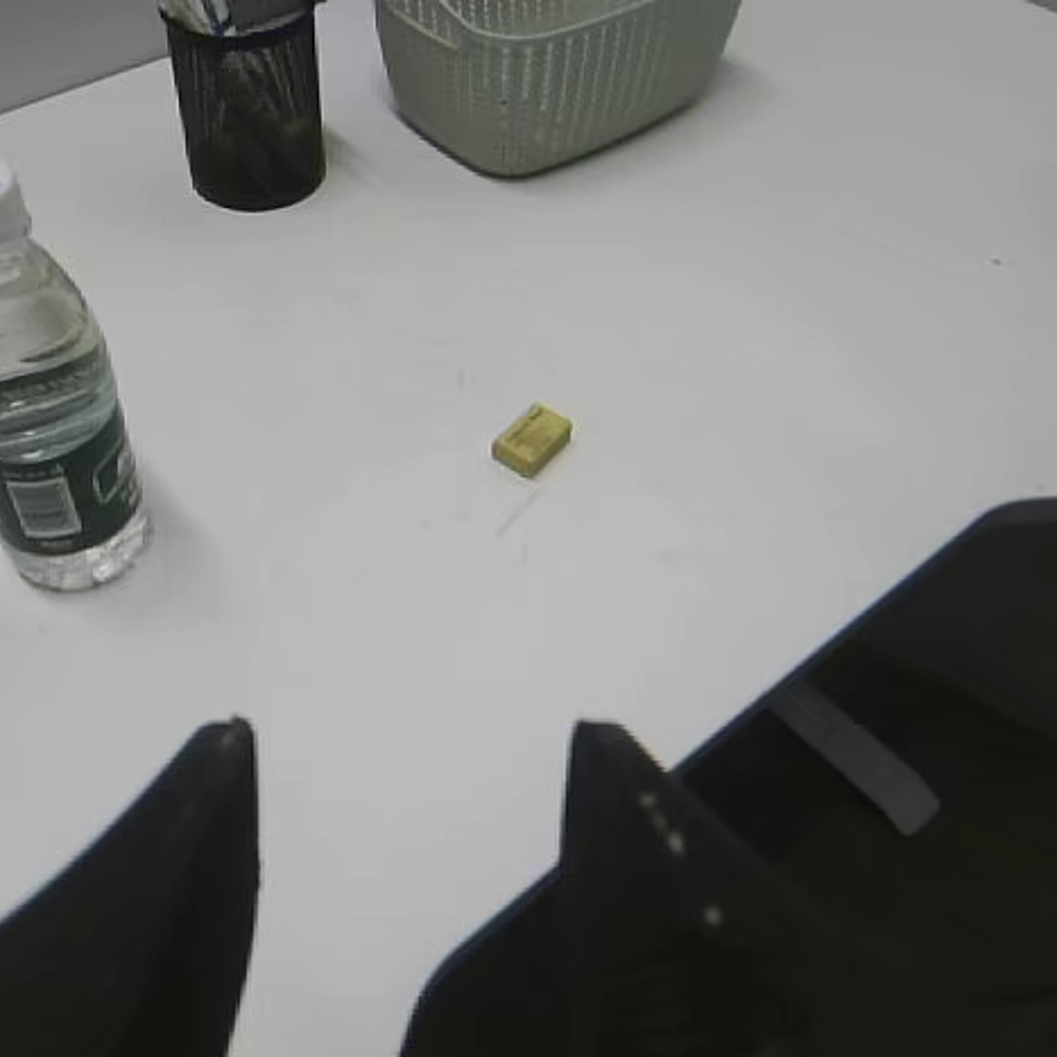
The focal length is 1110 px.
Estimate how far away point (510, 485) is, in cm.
48.4
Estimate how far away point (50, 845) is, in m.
0.377
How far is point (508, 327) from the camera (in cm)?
55.4
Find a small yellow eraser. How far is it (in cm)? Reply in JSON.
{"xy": [535, 435], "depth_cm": 48.8}
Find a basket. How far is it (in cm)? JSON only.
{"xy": [539, 78], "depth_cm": 58.3}
